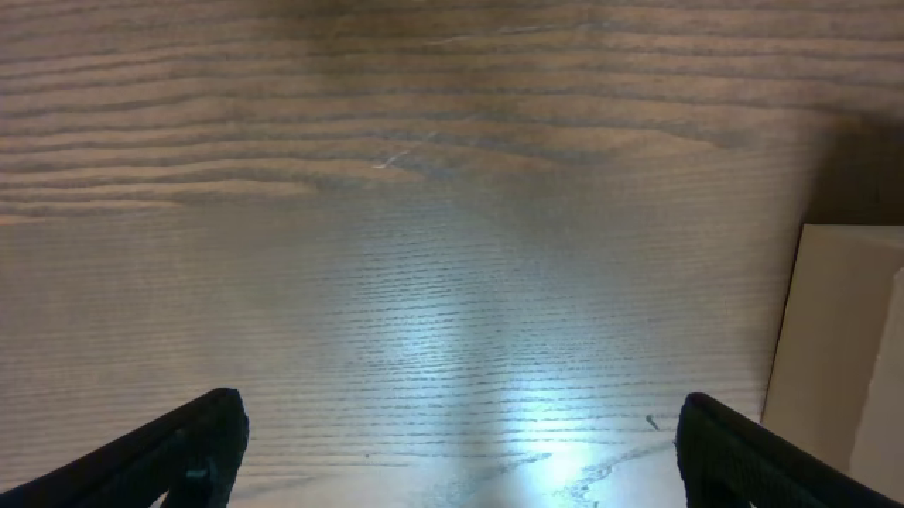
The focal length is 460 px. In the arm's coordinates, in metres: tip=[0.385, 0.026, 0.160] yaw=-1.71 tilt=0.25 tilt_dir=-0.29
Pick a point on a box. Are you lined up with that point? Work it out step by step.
Box: at (834, 411)
Going straight down, the gripper lands at: (442, 252)
Gap right in the picture: about 0.192 m
Gap up in the picture: about -0.068 m
Picture right, in the arm's axes = (cos(yaw), sin(yaw)) = (cos(-1.71), sin(-1.71)) = (-0.139, -0.990)
Picture up, in the arm's axes = (-sin(yaw), cos(yaw)) = (0.990, -0.139)
Move = gap right * picture right + gap up * picture up = 0.192 * (-0.139, -0.990) + (-0.068) * (0.990, -0.139) = (-0.094, -0.181) m
New position = tip + move = (0.385, 0.026) + (-0.094, -0.181) = (0.291, -0.155) m
Length of the move = sqrt((-0.094)^2 + (-0.181)^2) = 0.204 m
Lined up (within 0.02 m)? 0.204 >= 0.02, so no
